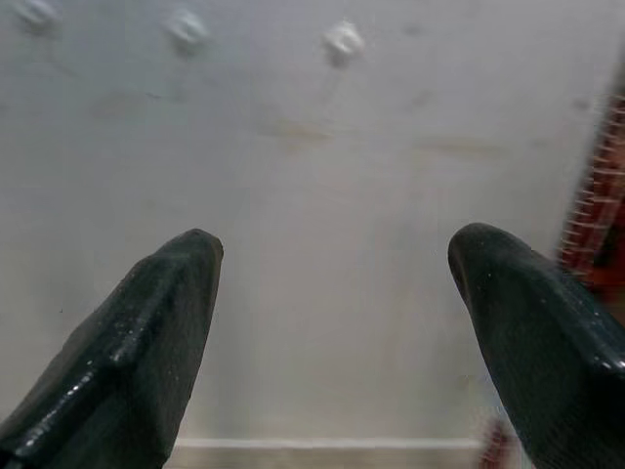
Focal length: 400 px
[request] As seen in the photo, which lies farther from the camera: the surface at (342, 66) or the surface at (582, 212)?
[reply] the surface at (582, 212)
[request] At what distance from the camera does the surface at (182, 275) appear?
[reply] about 75 mm
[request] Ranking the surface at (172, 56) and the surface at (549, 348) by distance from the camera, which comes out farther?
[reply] the surface at (172, 56)
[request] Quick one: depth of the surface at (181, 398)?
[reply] about 74 mm
